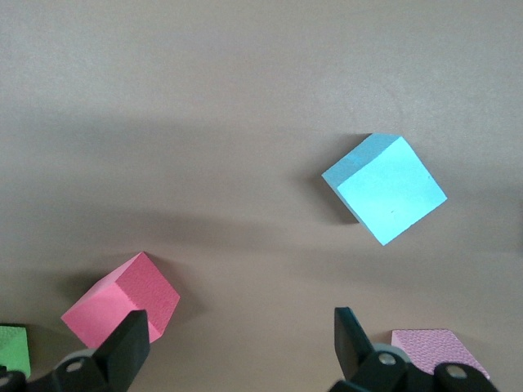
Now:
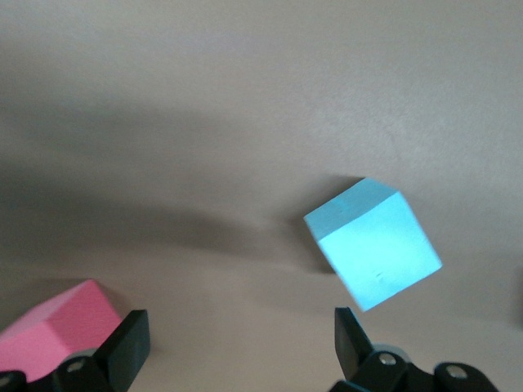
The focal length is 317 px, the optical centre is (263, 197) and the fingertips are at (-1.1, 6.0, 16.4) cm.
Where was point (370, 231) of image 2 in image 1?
[381, 174]
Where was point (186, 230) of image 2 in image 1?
[218, 200]
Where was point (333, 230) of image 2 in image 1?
[347, 177]
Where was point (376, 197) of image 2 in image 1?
[383, 145]
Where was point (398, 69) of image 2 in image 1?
[391, 31]
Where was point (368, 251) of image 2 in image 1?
[380, 192]
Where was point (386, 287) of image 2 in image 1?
[400, 222]
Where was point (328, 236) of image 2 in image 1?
[344, 182]
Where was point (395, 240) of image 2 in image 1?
[404, 179]
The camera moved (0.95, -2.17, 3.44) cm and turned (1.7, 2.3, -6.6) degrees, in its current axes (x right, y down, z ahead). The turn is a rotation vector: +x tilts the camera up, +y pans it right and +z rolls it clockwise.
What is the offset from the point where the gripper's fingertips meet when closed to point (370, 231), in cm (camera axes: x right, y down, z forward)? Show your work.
Same point in image 1: (381, 174)
Lens distortion: small
Corrected for the turn = (381, 174) rotated by (-1.7, -2.3, 6.6) degrees = (368, 196)
Shift in y = 196 − 231 = -35 px
Pixels from centre = 196 − 197 = -1 px
Depth = (focal length × move down − pixels from centre × move ahead) / shift = (317 × (-2.17) − (-1) × 3.44) / (-35) = (-687.89 − (-3.44)) / (-35) = -684.45 / (-35) = 19.6 cm
Right of the camera = (x − centre x) × depth / focal length = (370 − 263) × 19.6 / 317 = 6.6 cm
Down from the camera = (y − centre y) × depth / focal length = (231 − 197) × 19.6 / 317 = 2.1 cm
Offset = (right, down, depth) − fingertips = (6.6, 2.1, 19.6) − (-1.1, 6.0, 16.4) = (7.7, -3.9, 3.2) cm
Between the fingers? no
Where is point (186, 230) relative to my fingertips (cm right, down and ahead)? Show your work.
Same point in image 1: (218, 200)
Lens distortion: small
Corrected for the turn = (218, 200) rotated by (-1.7, -2.3, 6.6) degrees = (204, 203)
Shift in y = 203 − 230 = -27 px
Pixels from centre = 203 − 197 = 6 px
Depth = (focal length × move down − pixels from centre × move ahead) / shift = (317 × (-2.17) − 6 × 3.44) / (-27) = (-687.89 − 20.64) / (-27) = -708.53 / (-27) = 26.2 cm
Right of the camera = (x − centre x) × depth / focal length = (186 − 263) × 26.2 / 317 = -6.4 cm
Down from the camera = (y − centre y) × depth / focal length = (230 − 197) × 26.2 / 317 = 2.7 cm
Offset = (right, down, depth) − fingertips = (-6.4, 2.7, 26.2) − (-1.1, 6.0, 16.4) = (-5.3, -3.3, 9.8) cm
Between the fingers? no
